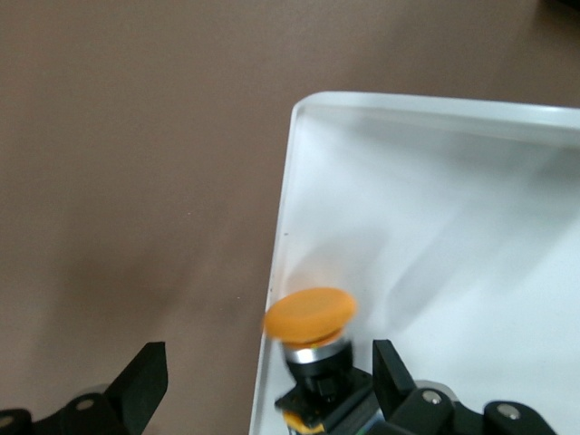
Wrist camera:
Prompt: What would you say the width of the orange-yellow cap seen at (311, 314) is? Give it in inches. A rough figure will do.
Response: Side to side, the width of the orange-yellow cap seen at (311, 314) is about 1 inch.

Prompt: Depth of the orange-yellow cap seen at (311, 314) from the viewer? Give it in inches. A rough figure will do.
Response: The distance from the camera to the orange-yellow cap seen at (311, 314) is 6 inches.

